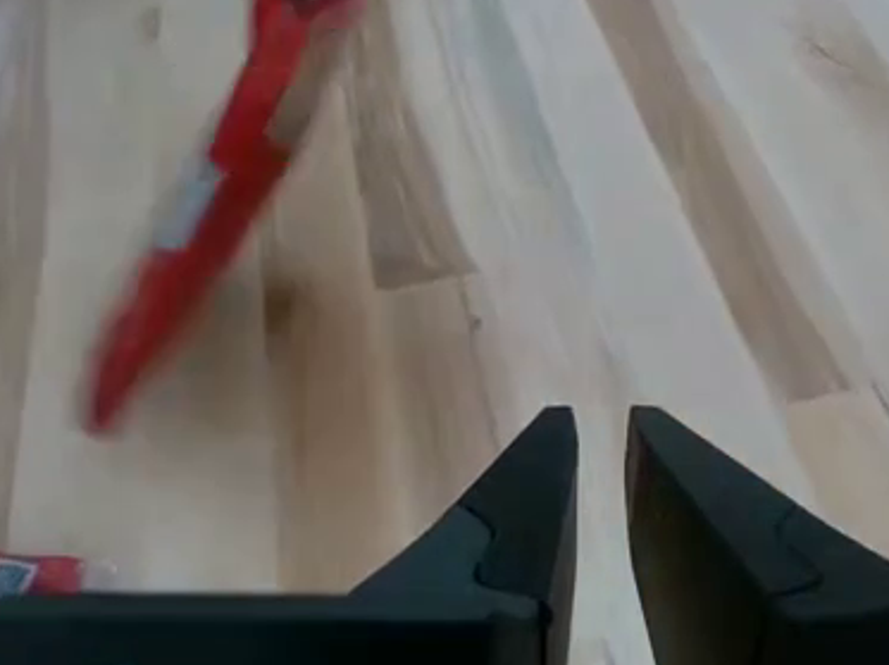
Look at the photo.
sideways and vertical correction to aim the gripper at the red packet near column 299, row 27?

69 millimetres left, 54 millimetres up

